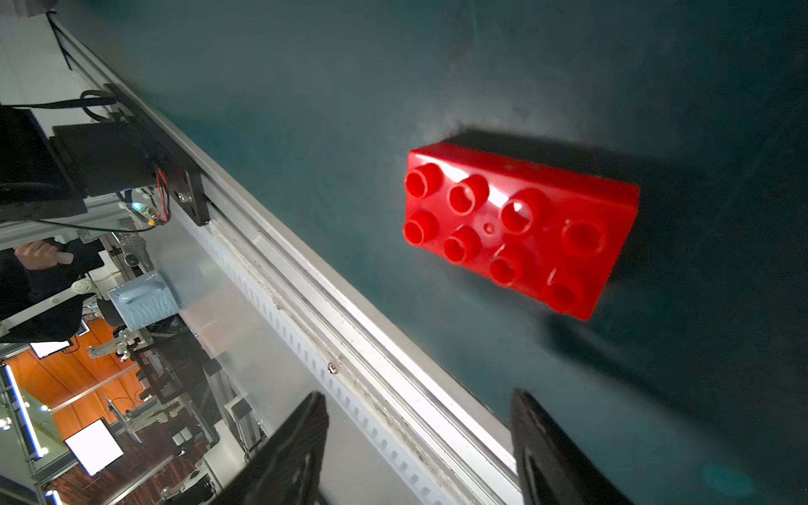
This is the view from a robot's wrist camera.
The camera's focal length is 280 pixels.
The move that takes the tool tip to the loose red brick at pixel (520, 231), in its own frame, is 3 centimetres right, 6 centimetres up and 1 centimetre forward.
